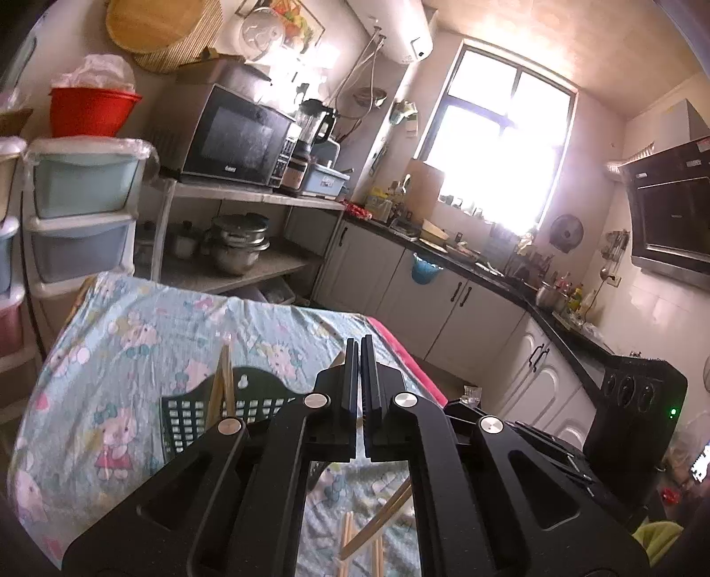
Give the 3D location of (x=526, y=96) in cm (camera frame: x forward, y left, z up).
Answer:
(158.4, -147.3, 159.7)

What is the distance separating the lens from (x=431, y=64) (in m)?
1.66

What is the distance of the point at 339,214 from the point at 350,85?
92.3 centimetres

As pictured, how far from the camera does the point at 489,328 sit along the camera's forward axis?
4.756ft

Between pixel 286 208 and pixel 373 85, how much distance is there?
1092 millimetres

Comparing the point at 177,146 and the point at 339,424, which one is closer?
the point at 339,424

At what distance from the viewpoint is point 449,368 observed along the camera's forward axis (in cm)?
158.7

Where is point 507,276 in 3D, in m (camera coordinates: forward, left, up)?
(1.705, -1.073, 0.051)

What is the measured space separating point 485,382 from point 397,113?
6.306 feet

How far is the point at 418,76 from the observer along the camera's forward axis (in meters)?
1.72

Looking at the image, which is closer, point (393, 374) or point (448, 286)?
point (393, 374)

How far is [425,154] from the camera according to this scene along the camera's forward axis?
197.1 cm

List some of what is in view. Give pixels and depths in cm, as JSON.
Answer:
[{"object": "dark green lattice utensil basket", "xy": [195, 413], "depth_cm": 21.9}, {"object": "cartoon-print tablecloth", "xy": [147, 337], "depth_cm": 37.1}]

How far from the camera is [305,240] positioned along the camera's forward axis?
5.629ft

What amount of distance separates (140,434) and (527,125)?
2659mm

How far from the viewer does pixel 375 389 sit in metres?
0.08

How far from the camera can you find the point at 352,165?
1782 millimetres

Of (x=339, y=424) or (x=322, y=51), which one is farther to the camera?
(x=322, y=51)
